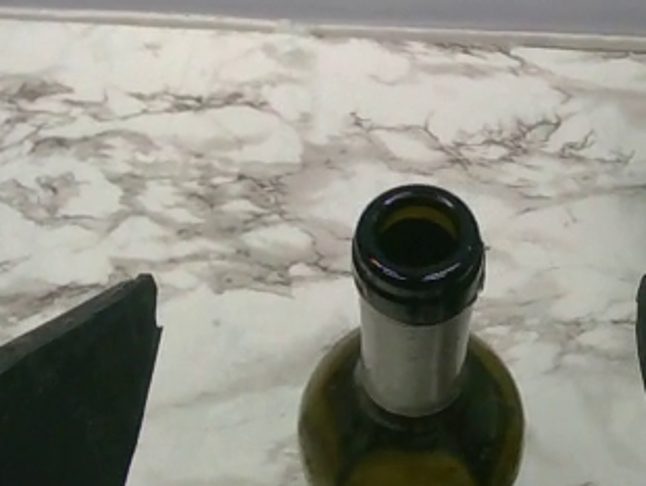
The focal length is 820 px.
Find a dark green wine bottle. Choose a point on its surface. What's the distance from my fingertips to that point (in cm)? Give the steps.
Where the fingertips would meet: at (393, 301), depth ≈ 14.9 cm
Dark green wine bottle: at (411, 418), depth ≈ 22.5 cm
Forward = object depth − fingertip depth = 22.5 − 14.9 = 7.6 cm
Right of the fingertips ≈ 0.2 cm
Down from the fingertips ≈ 4.2 cm
Distance = √(forward² + right² + down²) = √(7.6² + 0.2² + 4.2²) = 8.7 cm
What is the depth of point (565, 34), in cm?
64.2
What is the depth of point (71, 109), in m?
0.582
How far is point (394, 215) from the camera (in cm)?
18.0
